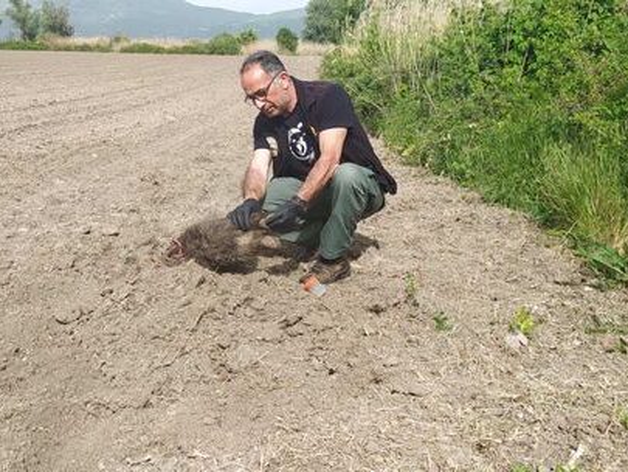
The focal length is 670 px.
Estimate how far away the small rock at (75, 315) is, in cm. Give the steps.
Edge pixels: (54, 319), (92, 310)
Physical span ≈ 17.8 cm
Apparent span = √((92 − 54)² + (319 − 310)²) = 39 px
Depth = focal length × physical span / apparent span = 670 × 17.8 / 39 = 305.8 cm
